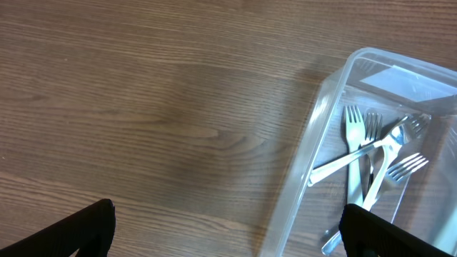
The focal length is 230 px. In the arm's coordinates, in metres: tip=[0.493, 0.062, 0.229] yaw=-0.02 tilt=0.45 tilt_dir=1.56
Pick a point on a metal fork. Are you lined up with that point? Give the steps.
Metal fork: pixel (413, 163)
Going straight down, the gripper lands at: (229, 152)
Offset right in the picture: about 0.259 m
Offset up in the picture: about -0.011 m
Picture right, in the arm's axes = (cos(yaw), sin(yaw)) = (cos(-0.02), sin(-0.02)) = (1.000, -0.020)
Picture up, in the arm's axes = (-sin(yaw), cos(yaw)) = (0.020, 1.000)
Move = offset right * picture right + offset up * picture up = 0.259 * (1.000, -0.020) + (-0.011) * (0.020, 1.000) = (0.259, -0.016) m
Goal = tip + move = (0.493, 0.062) + (0.259, -0.016) = (0.752, 0.046) m
Length of the move = sqrt(0.259^2 + (-0.016)^2) = 0.259 m
Lined up (within 0.02 m)? 0.259 >= 0.02, so no
